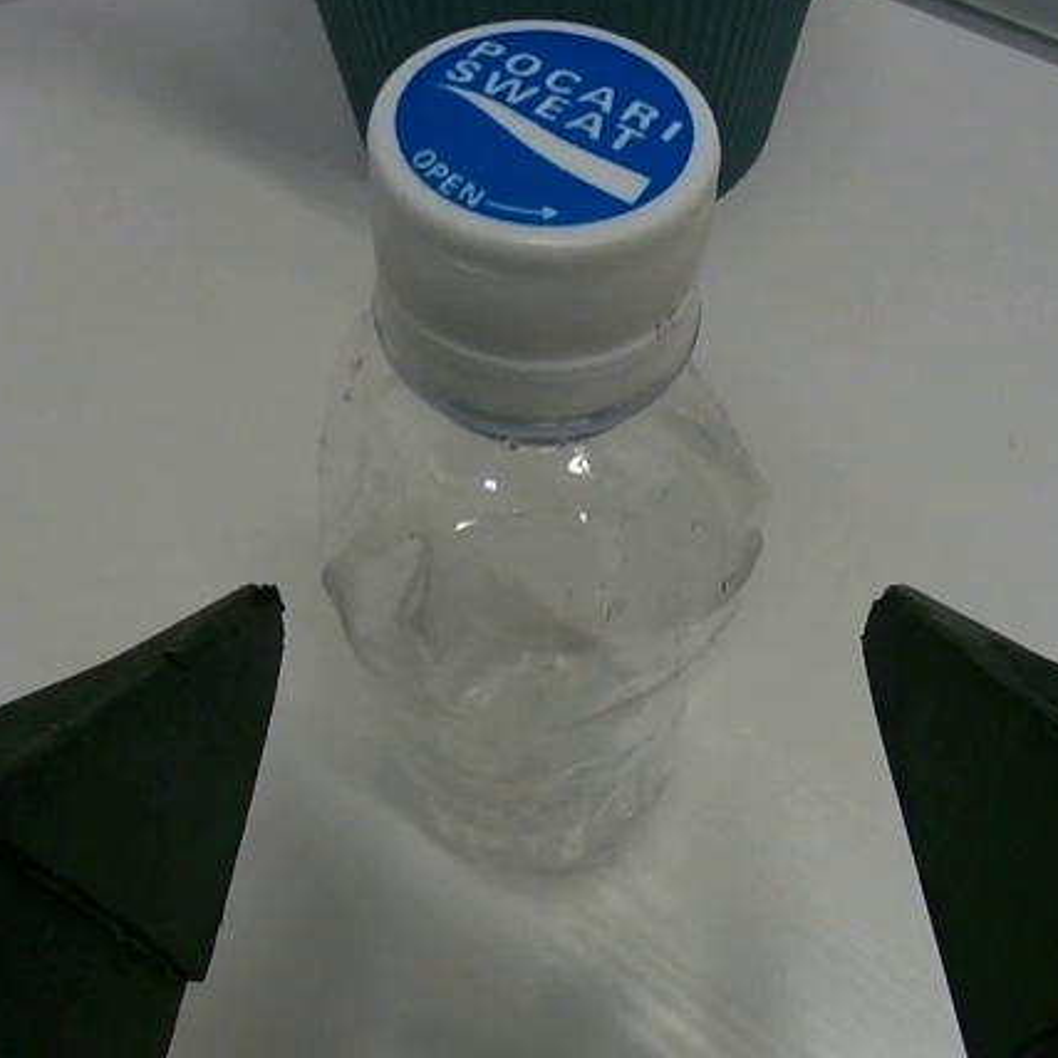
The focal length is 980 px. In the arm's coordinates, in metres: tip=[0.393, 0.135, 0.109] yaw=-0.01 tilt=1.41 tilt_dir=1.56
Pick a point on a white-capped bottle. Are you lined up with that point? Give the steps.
White-capped bottle: at (541, 494)
Spot straight below the gripper: (572, 617)
Offset right in the picture: about -0.003 m
Offset up in the picture: about -0.009 m, after correcting for the viewing angle (in raw pixels, the point is above the landing spot)
Picture right, in the arm's axes = (cos(yaw), sin(yaw)) = (cos(-0.01), sin(-0.01)) = (1.000, -0.010)
Picture up, in the arm's axes = (-sin(yaw), cos(yaw)) = (0.010, 1.000)
Move = offset right * picture right + offset up * picture up = -0.003 * (1.000, -0.010) + (-0.009) * (0.010, 1.000) = (-0.003, -0.009) m
Target = tip + move = (0.393, 0.135) + (-0.003, -0.009) = (0.390, 0.126) m
Distance to move = sqrt((-0.003)^2 + (-0.009)^2) = 0.009 m
Lined up (within 0.02 m)? 0.009 < 0.02, so yes
